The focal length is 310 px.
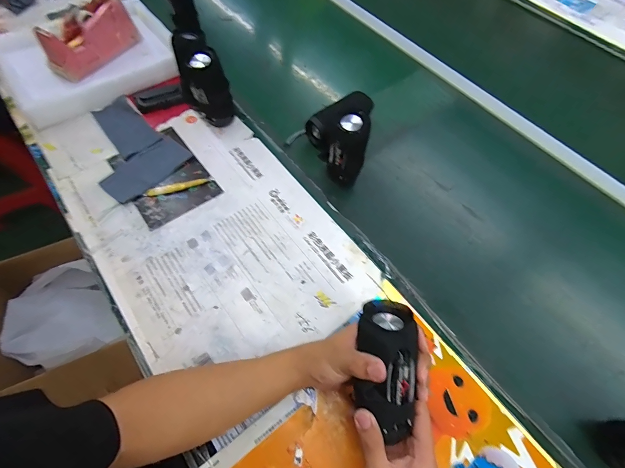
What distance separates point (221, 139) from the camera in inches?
25.88

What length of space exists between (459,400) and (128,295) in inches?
20.34

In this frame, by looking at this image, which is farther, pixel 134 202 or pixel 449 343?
pixel 134 202

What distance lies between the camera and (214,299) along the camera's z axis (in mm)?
493

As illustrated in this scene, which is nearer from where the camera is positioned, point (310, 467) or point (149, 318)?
point (310, 467)

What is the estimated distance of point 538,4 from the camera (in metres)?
1.126

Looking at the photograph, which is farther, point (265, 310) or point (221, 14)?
point (221, 14)

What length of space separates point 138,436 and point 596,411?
63.0 cm

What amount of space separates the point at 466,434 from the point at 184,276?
46.9cm

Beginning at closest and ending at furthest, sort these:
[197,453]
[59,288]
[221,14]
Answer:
[197,453], [221,14], [59,288]

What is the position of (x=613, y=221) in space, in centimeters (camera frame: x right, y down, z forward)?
(58.7, -2.4, 62.9)

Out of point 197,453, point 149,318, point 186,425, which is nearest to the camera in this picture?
point 186,425

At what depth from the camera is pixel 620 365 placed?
50.2cm

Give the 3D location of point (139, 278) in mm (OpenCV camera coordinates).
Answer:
(-280, 71, 499)

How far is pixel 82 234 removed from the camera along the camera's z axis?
0.527m

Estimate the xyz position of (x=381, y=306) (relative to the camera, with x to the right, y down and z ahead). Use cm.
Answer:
(8.0, 8.4, 36.9)

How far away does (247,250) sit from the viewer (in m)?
0.537

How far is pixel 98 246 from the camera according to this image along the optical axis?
1.704 ft

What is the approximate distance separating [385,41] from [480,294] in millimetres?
724

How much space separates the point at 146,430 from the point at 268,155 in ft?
1.585

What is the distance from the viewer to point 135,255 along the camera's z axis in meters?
0.520

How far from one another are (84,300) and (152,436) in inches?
36.59

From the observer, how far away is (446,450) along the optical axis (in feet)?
1.374
